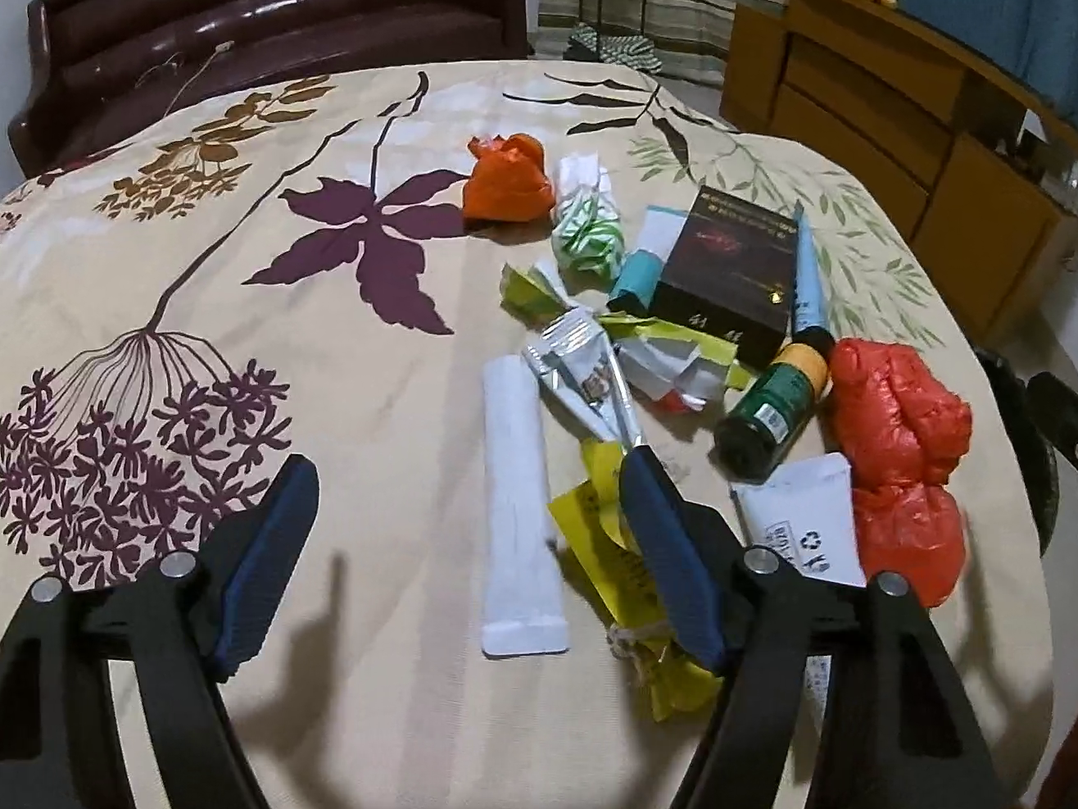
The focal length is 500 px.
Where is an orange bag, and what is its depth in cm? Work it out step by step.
Position in the image: (509, 184)
Edges: (469, 179), (549, 178)
Span in pixels = √((549 - 469)² + (179 - 178)²) = 80 px
Physical span ≈ 3.6 cm
Distance = focal length × physical span / span in pixels = 500 × 3.6 / 80 = 22.5 cm
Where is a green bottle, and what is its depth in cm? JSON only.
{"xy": [772, 410], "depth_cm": 13.6}
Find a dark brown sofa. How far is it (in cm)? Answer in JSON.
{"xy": [272, 3], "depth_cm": 155.4}
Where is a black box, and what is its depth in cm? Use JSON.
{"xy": [726, 270], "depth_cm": 18.1}
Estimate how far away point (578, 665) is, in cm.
11.0
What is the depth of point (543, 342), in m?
0.17
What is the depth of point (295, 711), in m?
0.10
